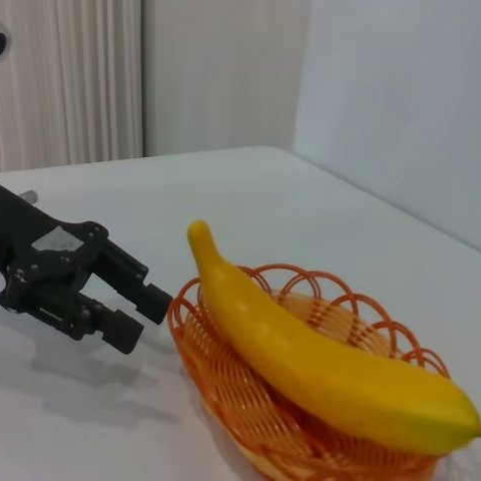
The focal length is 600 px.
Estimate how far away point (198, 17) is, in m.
1.548
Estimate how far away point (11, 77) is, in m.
1.856
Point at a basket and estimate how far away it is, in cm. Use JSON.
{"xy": [258, 428], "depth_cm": 32.1}
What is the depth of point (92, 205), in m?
0.620
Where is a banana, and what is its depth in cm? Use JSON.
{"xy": [387, 401], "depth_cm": 26.5}
